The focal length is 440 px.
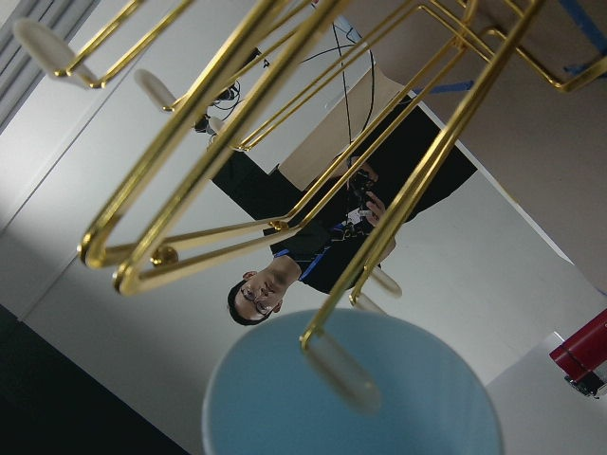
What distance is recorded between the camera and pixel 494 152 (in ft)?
1.641

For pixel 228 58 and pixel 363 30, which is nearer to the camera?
pixel 228 58

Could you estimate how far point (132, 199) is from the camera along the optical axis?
4.30 inches

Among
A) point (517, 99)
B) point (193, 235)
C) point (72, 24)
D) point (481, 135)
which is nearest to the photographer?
point (193, 235)

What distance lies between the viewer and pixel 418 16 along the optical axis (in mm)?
350

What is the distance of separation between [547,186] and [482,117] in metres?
0.097

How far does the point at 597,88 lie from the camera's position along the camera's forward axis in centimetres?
22.9

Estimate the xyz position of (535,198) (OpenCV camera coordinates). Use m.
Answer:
(0.274, -0.036, 0.521)

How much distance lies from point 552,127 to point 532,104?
2.3 cm

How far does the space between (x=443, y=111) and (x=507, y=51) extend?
40.9 centimetres

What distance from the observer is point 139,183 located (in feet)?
0.359

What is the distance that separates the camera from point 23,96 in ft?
1.921

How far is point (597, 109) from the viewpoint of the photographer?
0.806ft

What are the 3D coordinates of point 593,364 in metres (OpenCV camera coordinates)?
(0.514, 0.240, 0.778)

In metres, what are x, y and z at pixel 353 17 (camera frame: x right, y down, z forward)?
(0.059, -0.251, 0.520)

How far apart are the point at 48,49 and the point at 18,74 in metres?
0.553

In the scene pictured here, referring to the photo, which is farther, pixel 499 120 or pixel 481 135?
pixel 481 135

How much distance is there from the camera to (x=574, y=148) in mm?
315

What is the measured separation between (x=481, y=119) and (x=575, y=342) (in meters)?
0.569

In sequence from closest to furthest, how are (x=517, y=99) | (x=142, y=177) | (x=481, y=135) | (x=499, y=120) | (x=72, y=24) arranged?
(x=142, y=177)
(x=517, y=99)
(x=499, y=120)
(x=481, y=135)
(x=72, y=24)

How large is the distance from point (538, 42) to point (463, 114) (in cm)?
11.0

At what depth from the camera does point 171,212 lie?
0.108 metres
